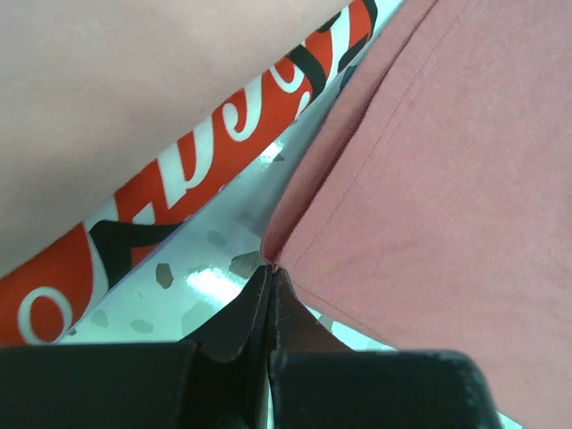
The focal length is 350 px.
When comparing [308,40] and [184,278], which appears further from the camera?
[184,278]

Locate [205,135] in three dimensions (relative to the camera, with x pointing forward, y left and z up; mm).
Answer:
(103, 26, 24)

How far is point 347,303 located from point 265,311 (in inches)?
4.56

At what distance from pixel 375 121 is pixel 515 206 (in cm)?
11.6

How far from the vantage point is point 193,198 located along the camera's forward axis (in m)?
0.11

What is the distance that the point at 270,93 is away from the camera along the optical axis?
113mm

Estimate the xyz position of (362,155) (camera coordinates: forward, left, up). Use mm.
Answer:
(186, -38, 33)

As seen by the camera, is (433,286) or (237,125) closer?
(237,125)

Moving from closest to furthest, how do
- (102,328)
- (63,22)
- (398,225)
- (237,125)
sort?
(63,22), (237,125), (102,328), (398,225)

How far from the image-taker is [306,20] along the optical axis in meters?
0.09

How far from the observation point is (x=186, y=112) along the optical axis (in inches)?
2.99

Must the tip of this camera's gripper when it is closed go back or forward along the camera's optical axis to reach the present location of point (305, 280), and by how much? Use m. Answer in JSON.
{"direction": "forward", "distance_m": 0.043}

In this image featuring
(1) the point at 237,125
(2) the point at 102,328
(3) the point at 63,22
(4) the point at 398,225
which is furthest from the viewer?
(4) the point at 398,225

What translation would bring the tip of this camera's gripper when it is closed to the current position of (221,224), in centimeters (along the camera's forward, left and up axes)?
(3.2, 2.8, 2.1)

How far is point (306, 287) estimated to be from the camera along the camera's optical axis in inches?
7.60

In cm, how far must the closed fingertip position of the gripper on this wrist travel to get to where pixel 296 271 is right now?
4.2

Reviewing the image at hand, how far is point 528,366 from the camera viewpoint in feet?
0.85

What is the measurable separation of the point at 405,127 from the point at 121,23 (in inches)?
6.25

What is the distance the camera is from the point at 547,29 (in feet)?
0.68

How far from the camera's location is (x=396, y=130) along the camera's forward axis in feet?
0.62

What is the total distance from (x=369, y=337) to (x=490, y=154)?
0.14 m

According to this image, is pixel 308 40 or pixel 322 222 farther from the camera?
pixel 322 222

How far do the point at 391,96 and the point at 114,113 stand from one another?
15.3 cm

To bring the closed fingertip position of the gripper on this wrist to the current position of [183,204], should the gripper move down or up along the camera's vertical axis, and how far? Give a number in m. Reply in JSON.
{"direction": "up", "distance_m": 0.028}

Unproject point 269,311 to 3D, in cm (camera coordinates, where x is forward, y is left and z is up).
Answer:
(9.7, 0.6, -2.6)

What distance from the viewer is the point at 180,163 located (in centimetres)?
10.0

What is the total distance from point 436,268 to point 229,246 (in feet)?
0.42
